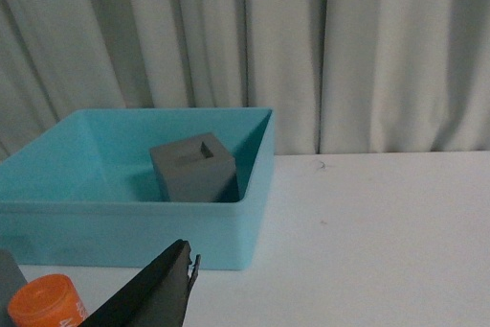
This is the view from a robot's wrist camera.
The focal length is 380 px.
jaw alignment to the orange cylinder (mm; positive means right and down): [-209, +189]
the square-recess cube lateral offset from the jaws (mm; use signs: + is right): -138
the square-recess cube depth along approach from the fingertips (mm): 324
forward gap from the fingertips along the gripper's axis to the orange cylinder (mm): 124
